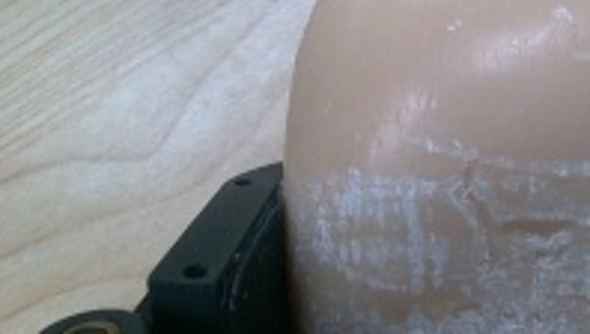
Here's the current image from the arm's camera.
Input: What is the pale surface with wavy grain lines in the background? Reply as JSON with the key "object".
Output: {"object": "wood-grain surface"}
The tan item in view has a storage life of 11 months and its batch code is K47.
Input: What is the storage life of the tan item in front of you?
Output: 11 months
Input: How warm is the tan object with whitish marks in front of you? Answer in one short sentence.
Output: I can't tell its temperature from the photo.
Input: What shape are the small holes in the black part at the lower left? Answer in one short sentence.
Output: The small holes are round.
Input: Is it the case that the spot at pixel (341, 123) lies farther from the camera than the spot at pixel (144, 275)? Answer yes or no.
Output: No.
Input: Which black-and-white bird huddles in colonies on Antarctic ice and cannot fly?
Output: The emperor penguin
Input: Measure how far the spot at pixel (204, 31) and the spot at (490, 234) are from each other. [meters]
Output: Approx. 0.089 m.
